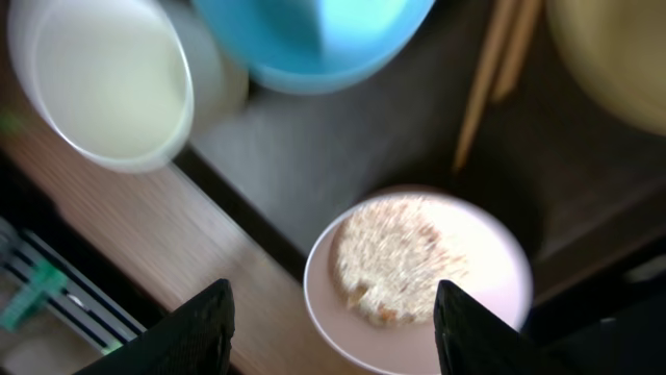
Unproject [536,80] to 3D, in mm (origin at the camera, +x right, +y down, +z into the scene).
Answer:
(113, -58, 183)

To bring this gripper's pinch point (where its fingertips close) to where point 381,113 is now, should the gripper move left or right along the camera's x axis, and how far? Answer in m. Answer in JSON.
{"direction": "right", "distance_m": 0.031}

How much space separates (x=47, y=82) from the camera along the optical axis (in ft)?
0.46

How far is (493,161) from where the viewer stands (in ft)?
0.66

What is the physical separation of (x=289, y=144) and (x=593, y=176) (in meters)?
0.18

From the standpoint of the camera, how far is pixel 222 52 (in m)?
0.16

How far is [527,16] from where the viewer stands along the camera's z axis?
172mm

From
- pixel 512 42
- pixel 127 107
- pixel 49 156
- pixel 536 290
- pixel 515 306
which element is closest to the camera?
pixel 127 107

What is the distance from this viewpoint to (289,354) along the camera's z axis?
276 mm

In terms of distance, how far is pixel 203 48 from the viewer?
0.14 m

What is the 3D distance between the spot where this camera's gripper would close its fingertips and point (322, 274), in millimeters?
128

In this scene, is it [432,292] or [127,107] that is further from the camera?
[432,292]

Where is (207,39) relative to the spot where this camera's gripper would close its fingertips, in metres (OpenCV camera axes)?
(-0.055, -0.102, 0.058)

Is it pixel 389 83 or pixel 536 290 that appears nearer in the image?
pixel 389 83

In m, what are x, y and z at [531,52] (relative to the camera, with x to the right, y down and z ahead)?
(0.108, -0.072, 0.180)

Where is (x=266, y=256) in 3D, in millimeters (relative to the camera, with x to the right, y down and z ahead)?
(-47, 52, 249)

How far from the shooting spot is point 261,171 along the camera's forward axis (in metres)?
0.23

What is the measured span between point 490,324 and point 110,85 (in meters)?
0.16

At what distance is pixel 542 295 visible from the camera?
222 mm

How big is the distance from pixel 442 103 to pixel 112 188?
241 millimetres

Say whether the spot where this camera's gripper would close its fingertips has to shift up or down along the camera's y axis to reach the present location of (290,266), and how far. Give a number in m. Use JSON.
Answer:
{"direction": "down", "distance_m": 0.024}

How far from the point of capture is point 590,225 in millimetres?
203

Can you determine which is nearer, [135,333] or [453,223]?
[453,223]

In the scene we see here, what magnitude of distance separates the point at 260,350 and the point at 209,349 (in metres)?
0.23

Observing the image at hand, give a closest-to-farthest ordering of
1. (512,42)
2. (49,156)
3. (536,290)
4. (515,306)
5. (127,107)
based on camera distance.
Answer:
(127,107) < (512,42) < (515,306) < (536,290) < (49,156)

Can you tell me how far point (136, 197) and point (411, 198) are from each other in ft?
0.66

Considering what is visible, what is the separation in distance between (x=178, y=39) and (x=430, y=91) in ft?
0.44
